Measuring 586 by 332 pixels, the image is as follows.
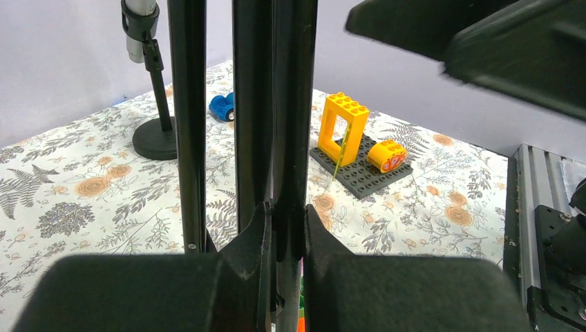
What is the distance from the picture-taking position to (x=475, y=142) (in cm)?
67.0

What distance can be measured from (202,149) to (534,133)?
2.336ft

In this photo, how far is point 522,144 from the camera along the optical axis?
0.624 meters

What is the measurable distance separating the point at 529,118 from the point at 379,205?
41.4 cm

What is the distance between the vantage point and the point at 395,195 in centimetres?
46.4

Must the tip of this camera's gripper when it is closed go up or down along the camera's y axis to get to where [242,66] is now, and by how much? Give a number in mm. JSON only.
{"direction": "up", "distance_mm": 58}

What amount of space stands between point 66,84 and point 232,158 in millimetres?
314

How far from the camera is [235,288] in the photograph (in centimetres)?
4.5

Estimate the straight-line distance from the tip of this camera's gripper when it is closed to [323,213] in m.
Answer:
0.277

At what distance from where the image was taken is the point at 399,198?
45.9 centimetres

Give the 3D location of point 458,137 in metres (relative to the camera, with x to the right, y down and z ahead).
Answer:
(0.379, -0.074, 0.681)

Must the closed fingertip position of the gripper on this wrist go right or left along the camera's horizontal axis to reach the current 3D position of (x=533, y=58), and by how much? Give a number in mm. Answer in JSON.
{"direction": "right", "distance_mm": 72}

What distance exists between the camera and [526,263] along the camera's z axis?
1.273ft

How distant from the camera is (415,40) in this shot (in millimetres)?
184

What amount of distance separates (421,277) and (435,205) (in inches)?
18.58

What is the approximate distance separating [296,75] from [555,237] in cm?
47.0

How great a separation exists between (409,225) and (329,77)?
472 millimetres

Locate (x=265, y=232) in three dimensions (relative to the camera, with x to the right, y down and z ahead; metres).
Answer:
(-0.010, 0.022, 0.102)

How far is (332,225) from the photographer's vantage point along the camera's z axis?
403mm

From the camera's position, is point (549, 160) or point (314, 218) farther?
point (549, 160)

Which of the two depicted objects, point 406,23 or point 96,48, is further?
point 96,48

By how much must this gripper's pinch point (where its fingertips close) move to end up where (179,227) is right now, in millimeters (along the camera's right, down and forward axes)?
(-144, 56, 226)

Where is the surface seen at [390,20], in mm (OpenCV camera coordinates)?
(56, -88, 174)

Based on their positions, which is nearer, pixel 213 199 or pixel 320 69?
pixel 213 199

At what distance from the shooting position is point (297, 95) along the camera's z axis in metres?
0.093

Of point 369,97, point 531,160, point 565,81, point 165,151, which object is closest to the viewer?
point 565,81

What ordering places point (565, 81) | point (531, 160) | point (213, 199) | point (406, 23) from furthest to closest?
point (531, 160) → point (213, 199) → point (406, 23) → point (565, 81)
